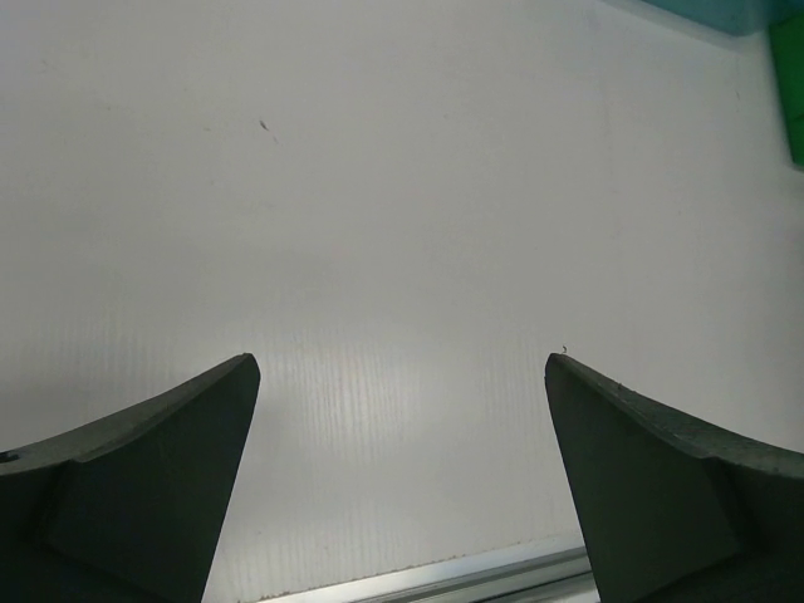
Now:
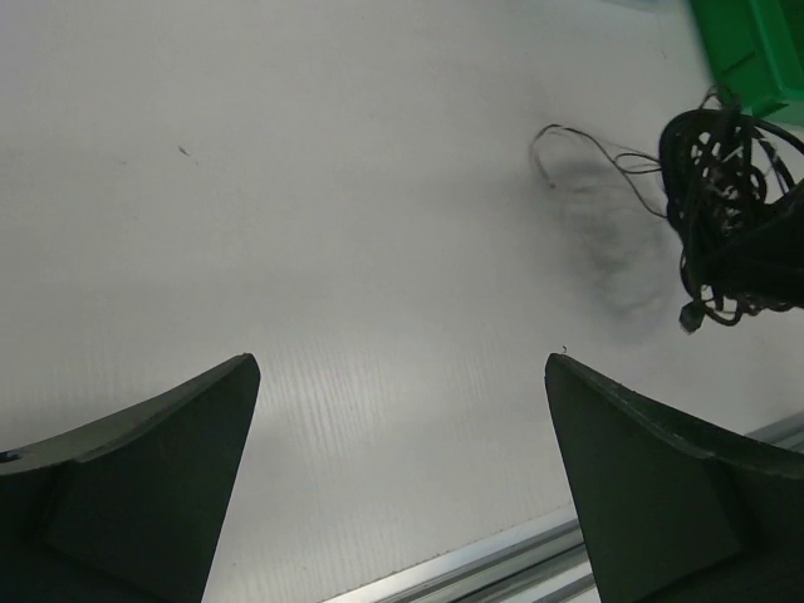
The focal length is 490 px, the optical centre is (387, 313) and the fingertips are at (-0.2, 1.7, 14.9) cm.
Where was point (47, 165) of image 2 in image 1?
[136, 122]
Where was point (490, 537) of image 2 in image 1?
[506, 547]
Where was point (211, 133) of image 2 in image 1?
[293, 113]
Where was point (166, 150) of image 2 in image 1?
[249, 123]
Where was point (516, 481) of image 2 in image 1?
[539, 496]
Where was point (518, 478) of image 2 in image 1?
[540, 492]
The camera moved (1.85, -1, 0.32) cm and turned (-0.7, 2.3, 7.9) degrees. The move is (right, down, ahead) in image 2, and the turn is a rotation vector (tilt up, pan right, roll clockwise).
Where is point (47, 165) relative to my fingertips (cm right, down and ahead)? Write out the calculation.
Match in image 1: (136, 122)
Lens distortion: small
Without the rotation = (136, 122) rotated by (0.7, -2.3, -7.9) degrees = (84, 149)
Disparity in x = 84 − 47 = 37 px
Pixels from centre = 84 − 387 = -303 px
Depth = (focal length × move right − pixels from centre × move ahead) ÷ disparity = (490 × 1.85 − (-303) × 0.32) ÷ 37 = (906.5 − (-96.96)) ÷ 37 = 1003.46 ÷ 37 = 27.1 cm
Right of the camera ≈ -18.6 cm
Down from the camera ≈ -8.2 cm
From the fingertips = (right, down, depth) − fingertips = (-18.6, -8.2, 27.1) − (-0.2, 1.7, 14.9) = (-18.4, -9.9, 12.2) cm
Is that point where the fingertips would close? no
